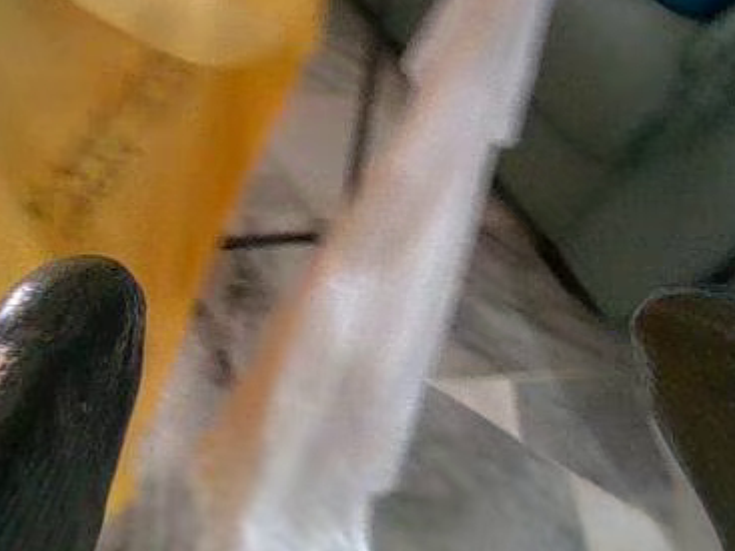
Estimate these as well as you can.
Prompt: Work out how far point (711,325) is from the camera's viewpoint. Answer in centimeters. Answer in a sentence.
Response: Seen from the camera, point (711,325) lies at a depth of 8.8 centimeters.

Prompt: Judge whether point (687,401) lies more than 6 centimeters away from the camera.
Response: Yes.

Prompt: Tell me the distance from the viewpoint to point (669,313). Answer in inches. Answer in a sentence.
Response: Looking through the camera, point (669,313) is about 3.8 inches away.

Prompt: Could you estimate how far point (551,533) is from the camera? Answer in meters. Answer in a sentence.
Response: Looking through the camera, point (551,533) is about 1.011 meters away.

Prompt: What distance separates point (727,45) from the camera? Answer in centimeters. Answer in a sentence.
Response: The camera sees point (727,45) at a depth of 100.6 centimeters.

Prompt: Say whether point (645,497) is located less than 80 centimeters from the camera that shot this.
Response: No.

